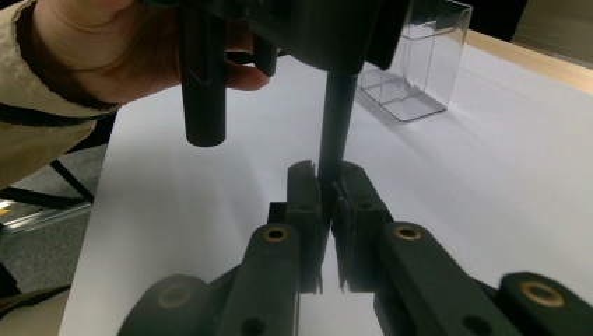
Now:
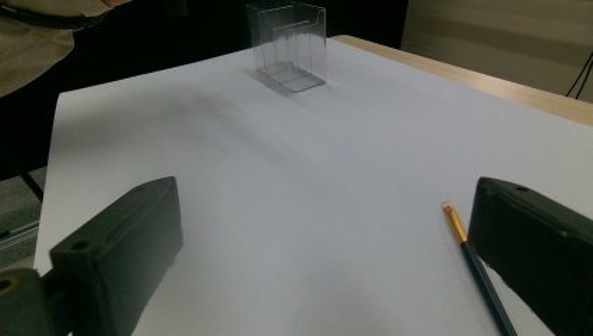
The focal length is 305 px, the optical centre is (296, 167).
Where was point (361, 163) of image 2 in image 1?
hidden
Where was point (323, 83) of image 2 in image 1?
[443, 110]
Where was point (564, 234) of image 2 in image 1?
on the gripper
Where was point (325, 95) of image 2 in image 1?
[445, 130]
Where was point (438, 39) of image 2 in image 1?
[565, 24]
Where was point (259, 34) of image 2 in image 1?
hidden
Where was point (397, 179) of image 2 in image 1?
out of view
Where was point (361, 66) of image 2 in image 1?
[496, 84]
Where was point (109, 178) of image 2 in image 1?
[157, 239]
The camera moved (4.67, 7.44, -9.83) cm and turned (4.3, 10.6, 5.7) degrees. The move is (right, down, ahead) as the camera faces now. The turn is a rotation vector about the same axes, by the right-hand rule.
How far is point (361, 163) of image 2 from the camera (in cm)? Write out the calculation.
Same point in image 1: hidden, so can't triangulate
Depth: about 29.1 cm
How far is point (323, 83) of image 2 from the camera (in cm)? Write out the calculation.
Same point in image 1: (443, 110)
Lens distortion: small
With the camera's turn undone = (443, 110) rotated by (-4.3, -10.6, -5.7) degrees = (373, 126)
Shift in x = 373 - 323 = 50 px
Pixels from centre = 373 - 296 = 77 px
Depth = (focal length * move right - pixels from centre * move ahead) / shift = (305 * 4.67 - 77 * (-9.83)) / 50 = (1424.35 - (-756.91)) / 50 = 2181.26 / 50 = 43.6 cm
